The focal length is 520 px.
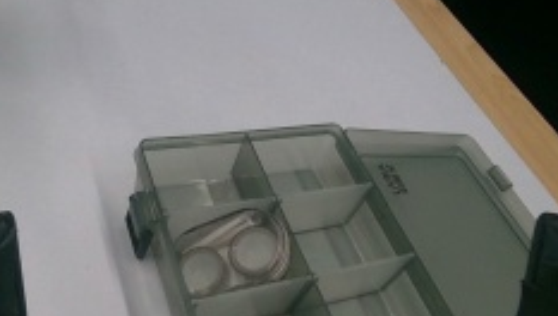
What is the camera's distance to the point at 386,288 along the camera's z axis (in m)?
0.30

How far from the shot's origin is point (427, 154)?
0.39m

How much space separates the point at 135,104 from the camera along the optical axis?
13.72 inches

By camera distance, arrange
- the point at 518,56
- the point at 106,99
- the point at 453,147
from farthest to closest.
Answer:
the point at 518,56, the point at 453,147, the point at 106,99

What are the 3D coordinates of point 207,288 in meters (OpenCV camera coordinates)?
(-0.035, 0.063, 0.246)

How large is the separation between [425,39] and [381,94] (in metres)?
0.15

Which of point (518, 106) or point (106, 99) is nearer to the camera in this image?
point (106, 99)

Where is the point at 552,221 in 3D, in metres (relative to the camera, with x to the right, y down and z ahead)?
(0.041, 0.010, 0.083)

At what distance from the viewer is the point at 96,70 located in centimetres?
35.7

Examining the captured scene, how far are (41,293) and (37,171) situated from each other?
78 mm

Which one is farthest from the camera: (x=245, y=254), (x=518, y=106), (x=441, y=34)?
(x=441, y=34)

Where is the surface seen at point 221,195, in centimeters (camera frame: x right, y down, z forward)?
(-3.6, 2.3, 32.0)

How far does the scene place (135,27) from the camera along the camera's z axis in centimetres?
40.1

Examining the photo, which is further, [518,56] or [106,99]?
[518,56]

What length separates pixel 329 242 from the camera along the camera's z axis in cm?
32.3

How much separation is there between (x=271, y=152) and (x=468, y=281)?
14.7cm

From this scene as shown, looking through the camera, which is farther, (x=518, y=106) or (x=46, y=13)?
(x=518, y=106)

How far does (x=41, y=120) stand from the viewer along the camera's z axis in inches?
12.35

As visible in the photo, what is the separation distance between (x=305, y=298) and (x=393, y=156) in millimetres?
149

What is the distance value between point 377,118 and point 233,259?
210 millimetres

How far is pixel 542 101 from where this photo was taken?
1.49 metres

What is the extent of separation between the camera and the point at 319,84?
427 mm

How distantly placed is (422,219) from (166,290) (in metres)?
0.18
